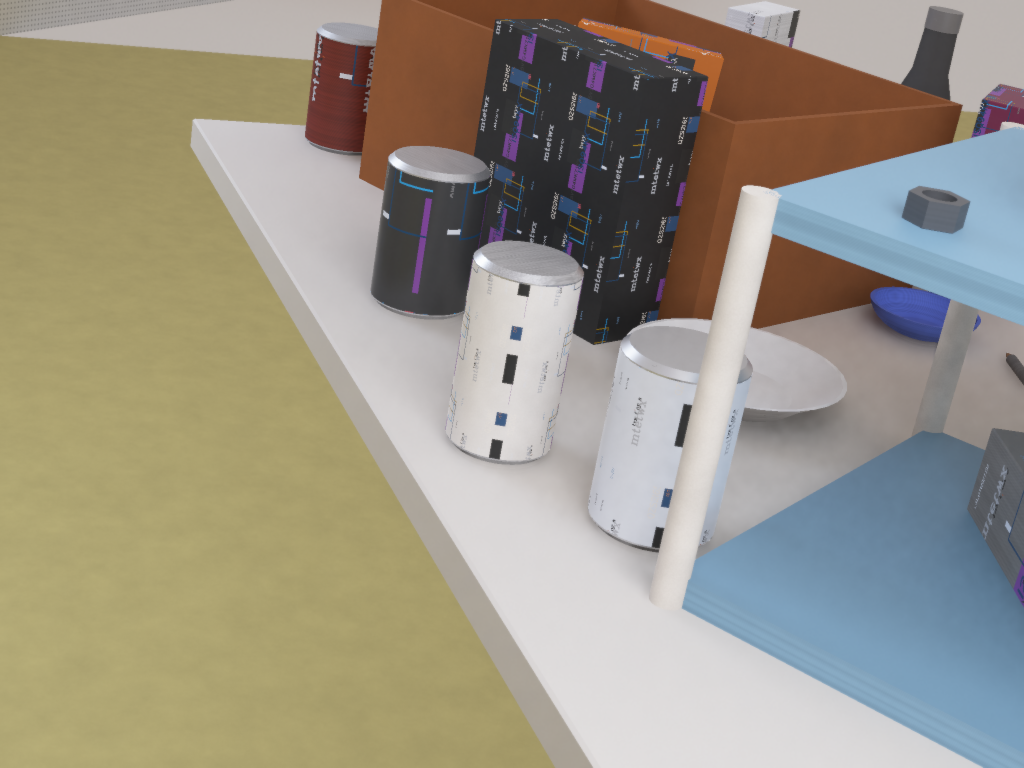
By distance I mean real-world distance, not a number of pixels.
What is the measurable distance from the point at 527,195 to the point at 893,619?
1.597ft

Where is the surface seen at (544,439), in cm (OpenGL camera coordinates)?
(2.0, -3.3, -97.3)

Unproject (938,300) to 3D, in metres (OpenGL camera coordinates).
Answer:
(0.356, 0.070, -1.344)

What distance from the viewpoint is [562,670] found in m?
0.775

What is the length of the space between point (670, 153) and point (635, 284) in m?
0.099

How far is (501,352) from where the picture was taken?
0.937 m

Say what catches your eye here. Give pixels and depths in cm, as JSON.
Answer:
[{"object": "can", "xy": [513, 351], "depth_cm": 93.6}]

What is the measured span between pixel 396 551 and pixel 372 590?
0.140 metres

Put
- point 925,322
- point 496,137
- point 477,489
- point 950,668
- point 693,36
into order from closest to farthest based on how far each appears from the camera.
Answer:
point 950,668, point 477,489, point 496,137, point 925,322, point 693,36

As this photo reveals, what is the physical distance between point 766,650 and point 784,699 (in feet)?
0.133

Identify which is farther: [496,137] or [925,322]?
[925,322]

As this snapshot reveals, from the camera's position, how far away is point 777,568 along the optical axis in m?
0.868

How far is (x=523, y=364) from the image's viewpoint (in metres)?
0.939

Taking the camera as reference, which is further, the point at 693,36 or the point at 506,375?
the point at 693,36

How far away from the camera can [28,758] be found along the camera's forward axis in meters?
2.089

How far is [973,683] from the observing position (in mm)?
792

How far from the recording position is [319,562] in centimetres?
265.7

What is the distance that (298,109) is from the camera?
5.242 metres
